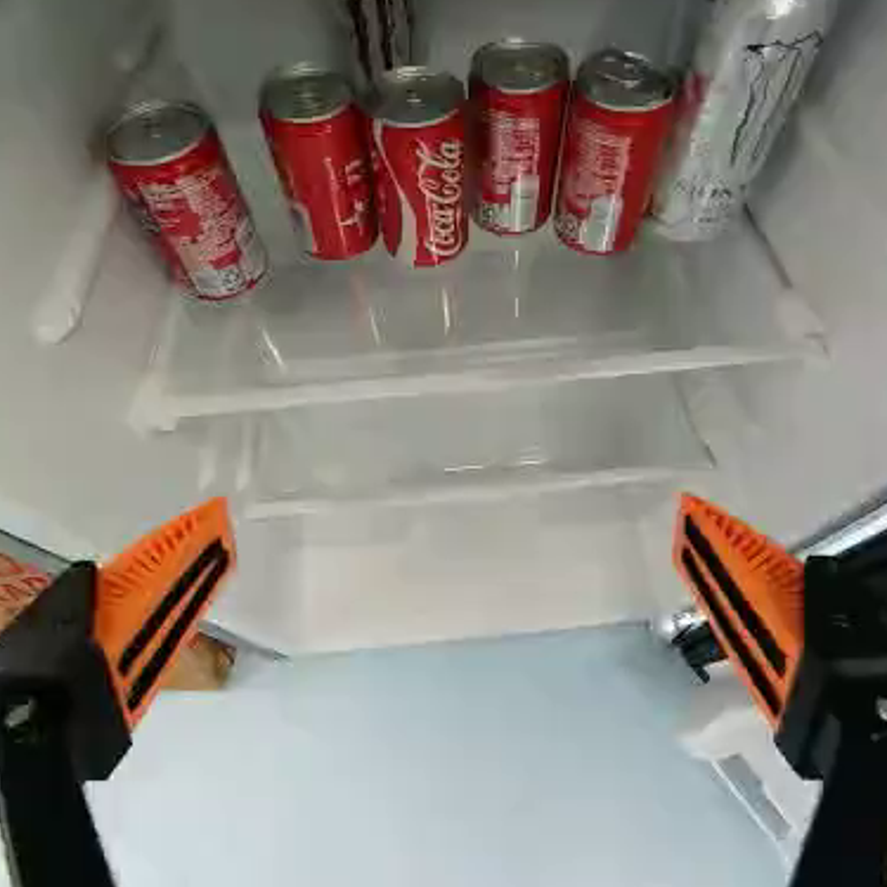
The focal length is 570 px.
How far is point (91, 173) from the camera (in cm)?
29.4
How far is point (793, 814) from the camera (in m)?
0.493
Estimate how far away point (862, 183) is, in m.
0.285
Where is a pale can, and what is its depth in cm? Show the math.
Location: (166, 152)
Edges: (143, 218), (235, 179)
Apparent size = sqrt((235 - 143)^2 + (218 - 179)^2) = 100 px
True size: about 5.2 cm
Depth = focal length * true size / apparent size = 570 * 5.2 / 100 = 29.6 cm
